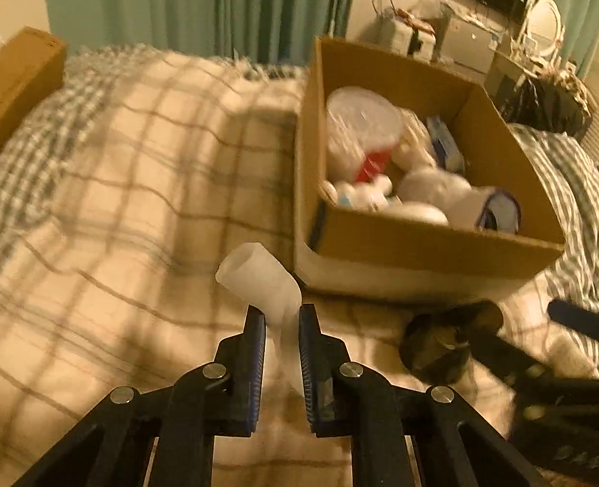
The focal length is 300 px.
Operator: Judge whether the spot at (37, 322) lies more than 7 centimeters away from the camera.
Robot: Yes
